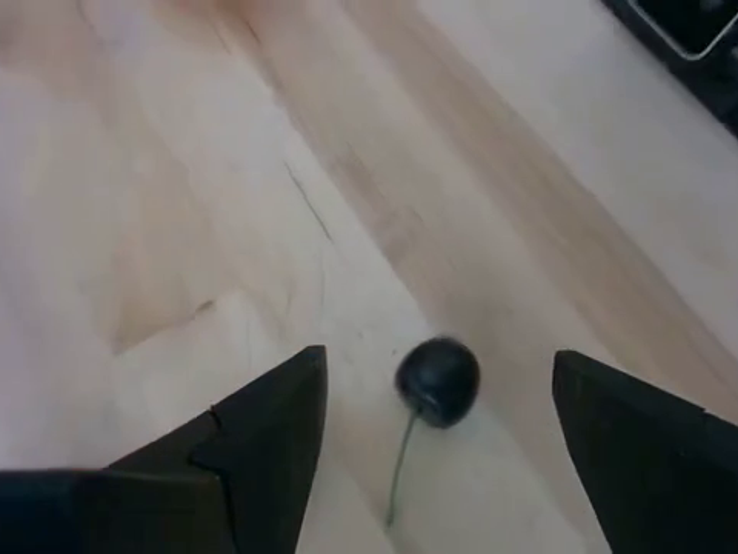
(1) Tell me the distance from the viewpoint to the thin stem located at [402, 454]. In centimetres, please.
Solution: It's 14.8 cm away.
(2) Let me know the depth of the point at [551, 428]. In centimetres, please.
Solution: 15.0 cm from the camera.
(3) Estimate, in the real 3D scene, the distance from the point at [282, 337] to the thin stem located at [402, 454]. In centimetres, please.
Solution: That's roughly 5.2 cm.
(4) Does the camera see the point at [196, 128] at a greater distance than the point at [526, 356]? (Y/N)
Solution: Y
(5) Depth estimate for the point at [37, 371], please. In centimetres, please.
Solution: Looks like 15.8 cm.
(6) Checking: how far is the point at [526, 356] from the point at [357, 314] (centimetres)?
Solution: It's about 5.6 cm.
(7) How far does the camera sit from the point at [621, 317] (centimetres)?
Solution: Roughly 16.0 cm.
